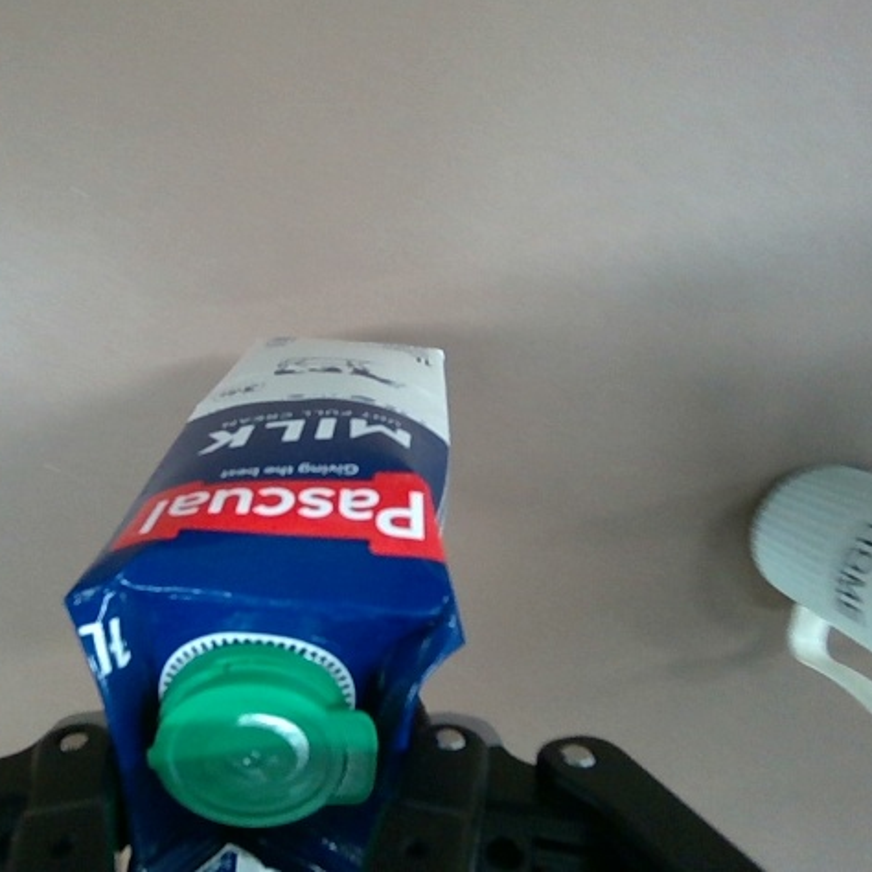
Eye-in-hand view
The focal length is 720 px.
the green cap seen at (262,744) grasp width ... 34 mm
sensor-to-green cap seen at (262,744) distance ... 106 mm
